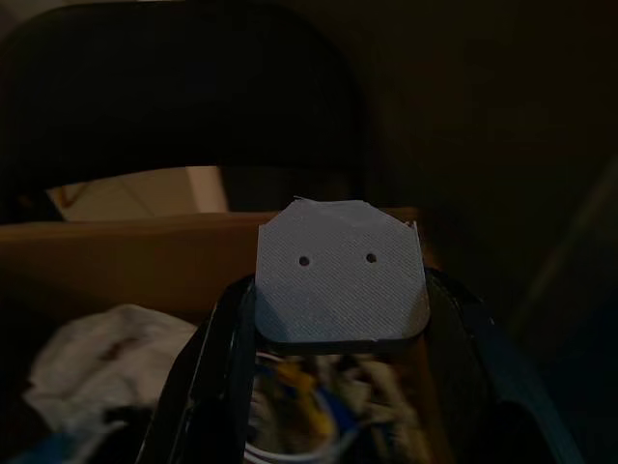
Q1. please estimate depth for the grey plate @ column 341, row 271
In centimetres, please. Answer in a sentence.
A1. It's about 10.7 centimeters away.

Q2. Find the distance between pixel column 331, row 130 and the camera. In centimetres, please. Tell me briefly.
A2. Looks like 45.4 centimeters.

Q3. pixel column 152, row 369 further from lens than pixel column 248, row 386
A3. Yes.

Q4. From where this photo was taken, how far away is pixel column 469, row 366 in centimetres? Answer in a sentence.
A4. Its depth is about 7.6 centimeters.

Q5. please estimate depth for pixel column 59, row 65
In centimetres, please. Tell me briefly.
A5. Around 41.1 centimeters.

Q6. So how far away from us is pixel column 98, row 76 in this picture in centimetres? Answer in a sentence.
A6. It's roughly 41.7 centimeters from the lens.

